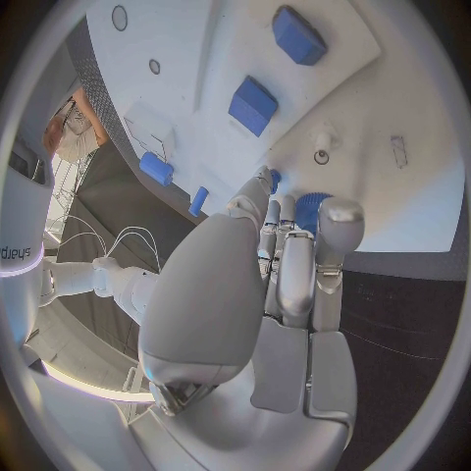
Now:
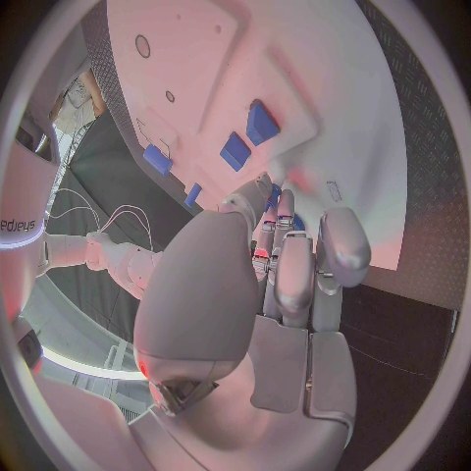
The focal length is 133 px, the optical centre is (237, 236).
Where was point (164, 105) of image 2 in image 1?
[151, 86]
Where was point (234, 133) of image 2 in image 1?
[248, 79]
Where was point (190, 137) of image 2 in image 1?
[187, 122]
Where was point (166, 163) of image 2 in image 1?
[165, 170]
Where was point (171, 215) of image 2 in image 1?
[182, 233]
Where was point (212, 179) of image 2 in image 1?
[220, 175]
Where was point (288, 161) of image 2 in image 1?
[339, 110]
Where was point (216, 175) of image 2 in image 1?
[225, 168]
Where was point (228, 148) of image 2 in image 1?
[242, 95]
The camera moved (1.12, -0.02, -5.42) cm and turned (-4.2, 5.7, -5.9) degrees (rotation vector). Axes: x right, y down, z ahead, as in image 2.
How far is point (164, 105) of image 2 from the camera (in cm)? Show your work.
Match in image 1: (151, 86)
Lens distortion: too large to triangulate
Depth by eye ≈ 11.8 cm
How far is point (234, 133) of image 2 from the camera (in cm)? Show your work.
Match in image 1: (248, 79)
Lens distortion: too large to triangulate
Depth by eye ≈ 10.3 cm
